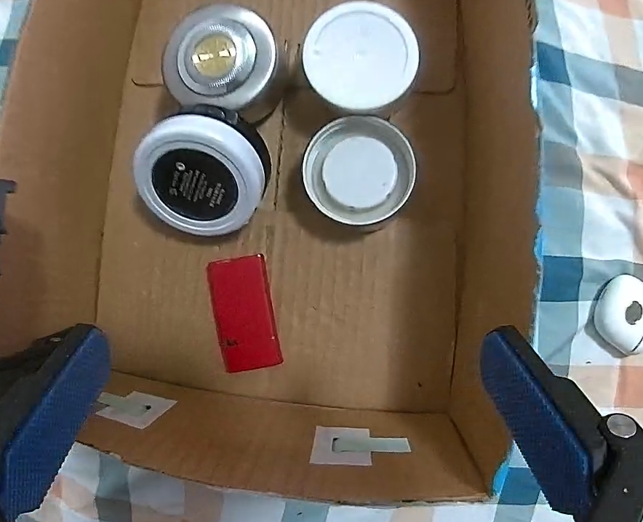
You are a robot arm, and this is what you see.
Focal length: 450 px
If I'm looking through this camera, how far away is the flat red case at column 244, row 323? 28.6 cm.
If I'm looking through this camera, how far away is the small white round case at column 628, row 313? 25.4 cm.
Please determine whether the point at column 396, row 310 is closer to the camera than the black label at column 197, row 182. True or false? False.
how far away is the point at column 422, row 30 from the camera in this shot 27.8 cm.
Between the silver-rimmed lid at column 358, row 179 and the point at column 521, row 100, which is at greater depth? The silver-rimmed lid at column 358, row 179.
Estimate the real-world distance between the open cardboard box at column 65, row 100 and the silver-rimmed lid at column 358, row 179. 19.1 cm.
